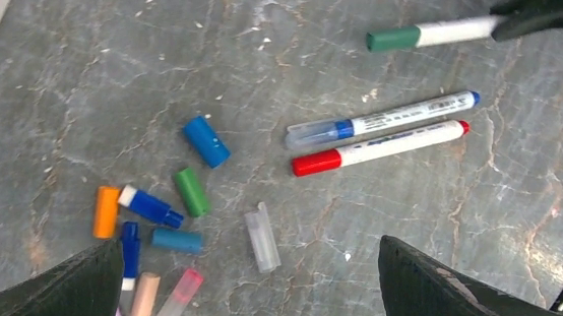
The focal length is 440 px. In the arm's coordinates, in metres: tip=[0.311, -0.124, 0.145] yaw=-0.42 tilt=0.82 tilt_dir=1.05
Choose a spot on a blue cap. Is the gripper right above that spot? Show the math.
Blue cap: at (201, 135)
Spot straight below the gripper: (228, 206)
Error right in the image ≈ -0.016 m
Error up in the image ≈ 0.045 m
Image right, in the arm's axes = (cos(yaw), sin(yaw)) = (cos(-0.42), sin(-0.42)) = (0.913, -0.408)
Image up, in the arm's axes = (-sin(yaw), cos(yaw)) = (0.408, 0.913)
Move = error right × image right + error up × image up = -0.016 × (0.913, -0.408) + 0.045 × (0.408, 0.913) = (0.004, 0.048) m
Goal = tip + move = (0.311, -0.124) + (0.004, 0.048) = (0.315, -0.076) m
Distance to move = √(0.004² + 0.048²) = 0.048 m
Lined up (within 0.02 m)? 0.048 ≥ 0.02, so no
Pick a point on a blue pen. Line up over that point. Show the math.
Blue pen: at (312, 134)
Spot straight below the gripper: (228, 206)
Error right in the image ≈ 0.054 m
Error up in the image ≈ 0.046 m
Image right, in the arm's axes = (cos(yaw), sin(yaw)) = (cos(-0.42), sin(-0.42)) = (0.913, -0.408)
Image up, in the arm's axes = (-sin(yaw), cos(yaw)) = (0.408, 0.913)
Move = error right × image right + error up × image up = 0.054 × (0.913, -0.408) + 0.046 × (0.408, 0.913) = (0.068, 0.020) m
Goal = tip + move = (0.311, -0.124) + (0.068, 0.020) = (0.379, -0.104) m
Distance to move = √(0.068² + 0.020²) = 0.071 m
Lined up to begin with (within 0.02 m)? 0.071 ≥ 0.02, so no
